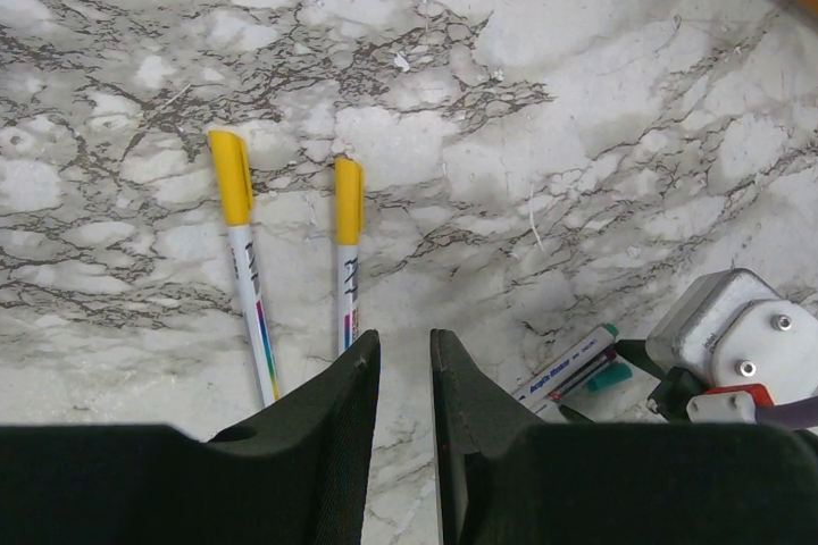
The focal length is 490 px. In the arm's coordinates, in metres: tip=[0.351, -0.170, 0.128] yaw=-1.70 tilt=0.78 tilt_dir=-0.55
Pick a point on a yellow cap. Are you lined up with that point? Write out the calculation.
Yellow cap: at (228, 150)
Going straight down, the gripper lands at: (329, 278)
Gap right in the picture: about -0.044 m
Gap up in the picture: about 0.062 m
Picture right, in the arm's axes = (cos(yaw), sin(yaw)) = (cos(-1.70), sin(-1.70)) = (-0.129, -0.992)
Picture up, in the arm's axes = (-sin(yaw), cos(yaw)) = (0.992, -0.129)
Move = gap right * picture right + gap up * picture up = -0.044 * (-0.129, -0.992) + 0.062 * (0.992, -0.129) = (0.067, 0.036) m
Target = tip + move = (0.351, -0.170) + (0.067, 0.036) = (0.418, -0.134) m
Distance to move = sqrt(0.067^2 + 0.036^2) = 0.076 m
Lined up (within 0.02 m)? 0.076 >= 0.02, so no
